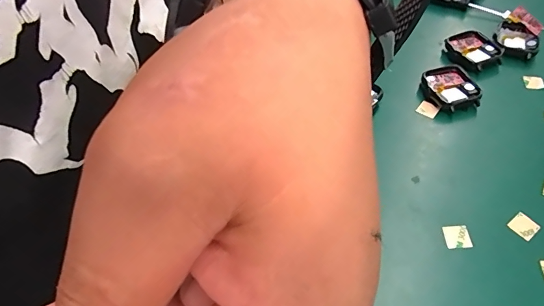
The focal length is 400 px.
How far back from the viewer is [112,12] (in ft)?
0.613

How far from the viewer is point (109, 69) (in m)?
0.191

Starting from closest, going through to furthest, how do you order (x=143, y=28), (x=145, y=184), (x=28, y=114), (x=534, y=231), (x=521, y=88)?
(x=145, y=184), (x=28, y=114), (x=143, y=28), (x=534, y=231), (x=521, y=88)

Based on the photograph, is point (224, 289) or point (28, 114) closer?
point (224, 289)

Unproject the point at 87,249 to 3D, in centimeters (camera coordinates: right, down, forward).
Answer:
(-3.6, 1.9, 8.0)

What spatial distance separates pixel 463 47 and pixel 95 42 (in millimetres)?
299

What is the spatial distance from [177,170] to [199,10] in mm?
72

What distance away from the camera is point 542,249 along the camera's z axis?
0.223 meters

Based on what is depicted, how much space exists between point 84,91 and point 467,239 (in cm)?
22.2

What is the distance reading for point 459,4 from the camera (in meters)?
0.397

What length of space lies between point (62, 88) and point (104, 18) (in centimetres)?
3.5

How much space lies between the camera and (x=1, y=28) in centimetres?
15.5

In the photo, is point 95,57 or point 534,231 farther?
point 534,231

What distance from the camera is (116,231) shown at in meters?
0.079

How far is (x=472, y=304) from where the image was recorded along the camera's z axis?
0.682 ft

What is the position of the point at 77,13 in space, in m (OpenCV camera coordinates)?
(-0.076, -0.054, 0.173)

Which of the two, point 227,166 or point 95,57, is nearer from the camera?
point 227,166

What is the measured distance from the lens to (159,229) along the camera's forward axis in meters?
0.079

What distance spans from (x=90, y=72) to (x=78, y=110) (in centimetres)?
1.7

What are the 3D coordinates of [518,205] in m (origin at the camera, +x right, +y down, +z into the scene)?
(0.164, 0.035, 0.246)

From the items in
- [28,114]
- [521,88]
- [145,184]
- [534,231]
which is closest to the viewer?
[145,184]

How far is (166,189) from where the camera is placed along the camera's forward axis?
3.01 inches

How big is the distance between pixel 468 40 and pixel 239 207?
346 millimetres
